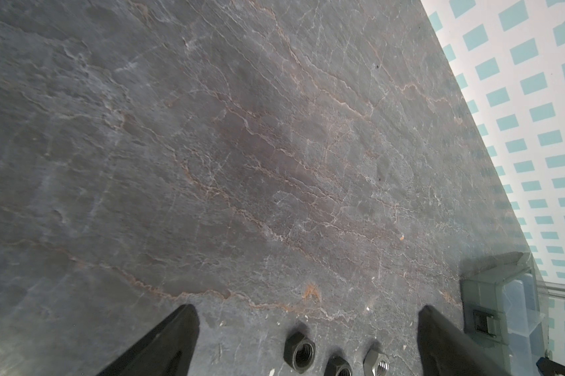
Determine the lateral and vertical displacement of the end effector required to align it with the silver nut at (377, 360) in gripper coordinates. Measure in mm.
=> 68mm right, 136mm down
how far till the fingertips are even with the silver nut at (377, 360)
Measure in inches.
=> Approximately 2.2in
